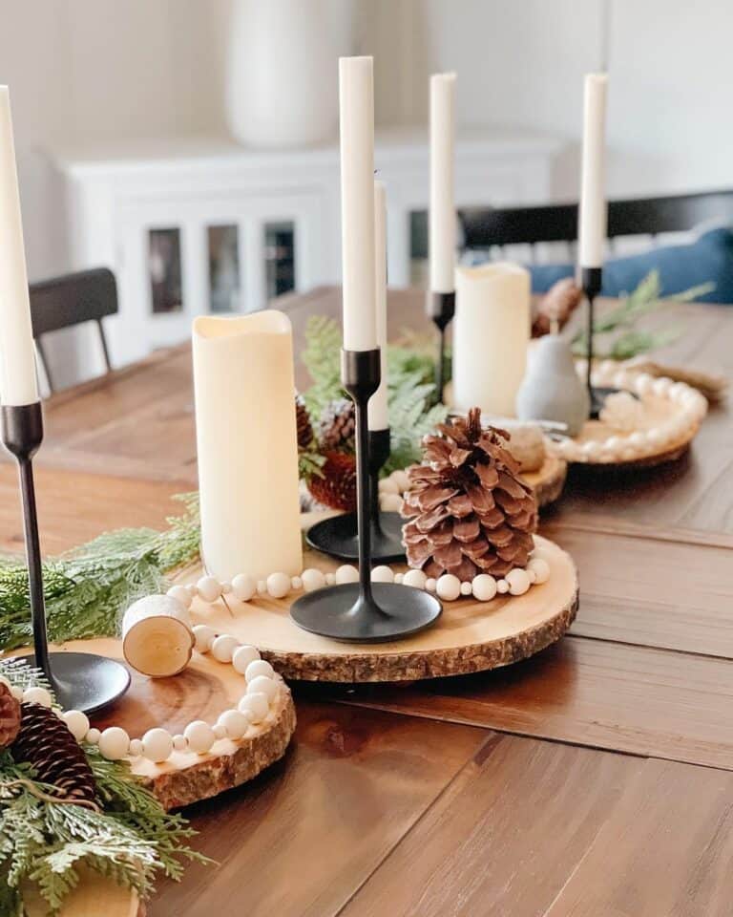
the pinecone at (469, 503) grasp width: 0.1 m
est. length of the black candlestick holder at (365, 597): 0.2 m
the black candlestick holder at (365, 597) width (real): 0.1 m
